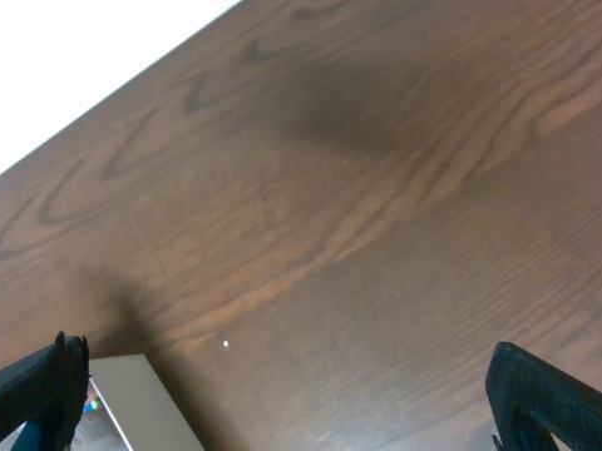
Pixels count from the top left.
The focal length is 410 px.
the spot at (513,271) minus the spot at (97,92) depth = -16.8 centimetres
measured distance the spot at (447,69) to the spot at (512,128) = 9.1 centimetres
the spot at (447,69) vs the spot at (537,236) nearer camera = The spot at (537,236)
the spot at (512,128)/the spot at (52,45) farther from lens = The spot at (52,45)
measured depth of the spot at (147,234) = 46.8 centimetres
